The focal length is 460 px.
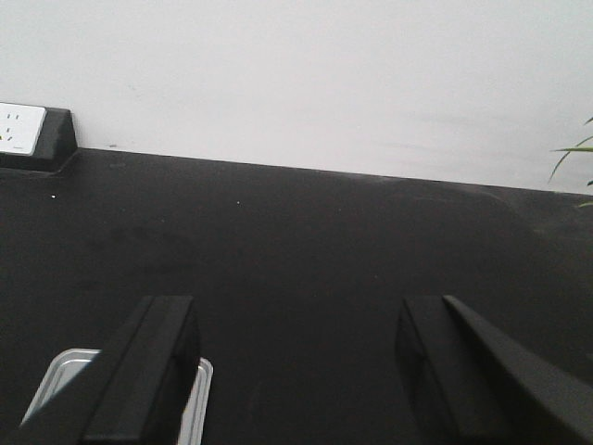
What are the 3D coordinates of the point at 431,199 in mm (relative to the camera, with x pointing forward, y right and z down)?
(791, 232, -16)

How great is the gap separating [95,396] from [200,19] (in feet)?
2.264

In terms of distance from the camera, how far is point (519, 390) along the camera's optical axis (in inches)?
2.97

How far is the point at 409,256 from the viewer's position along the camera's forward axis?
64.9cm

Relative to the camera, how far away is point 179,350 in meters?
0.096

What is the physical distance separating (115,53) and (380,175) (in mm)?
485

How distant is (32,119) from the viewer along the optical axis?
73.0 centimetres

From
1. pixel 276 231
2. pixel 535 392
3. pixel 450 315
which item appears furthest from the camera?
pixel 276 231

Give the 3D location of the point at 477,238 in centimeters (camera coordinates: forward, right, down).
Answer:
(70.8, 27.8, 4.6)

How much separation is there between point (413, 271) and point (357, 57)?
342 mm

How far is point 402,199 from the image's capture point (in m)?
0.778

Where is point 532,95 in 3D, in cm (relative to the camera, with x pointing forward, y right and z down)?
(76.7, 39.1, -18.8)

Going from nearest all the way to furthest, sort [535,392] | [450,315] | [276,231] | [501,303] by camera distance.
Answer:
[535,392] < [450,315] < [501,303] < [276,231]

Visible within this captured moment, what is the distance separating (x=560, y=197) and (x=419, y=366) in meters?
0.892

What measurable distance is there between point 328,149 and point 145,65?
1.077ft

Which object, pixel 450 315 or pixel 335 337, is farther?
pixel 335 337

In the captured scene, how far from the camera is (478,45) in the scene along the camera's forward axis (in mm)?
717

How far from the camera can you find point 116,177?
72.7cm

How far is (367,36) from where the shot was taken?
0.704 metres

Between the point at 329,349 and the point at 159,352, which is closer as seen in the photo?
the point at 159,352

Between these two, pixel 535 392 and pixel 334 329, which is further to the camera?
pixel 334 329

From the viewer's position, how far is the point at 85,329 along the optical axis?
0.479 metres

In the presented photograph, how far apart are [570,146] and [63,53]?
862 millimetres
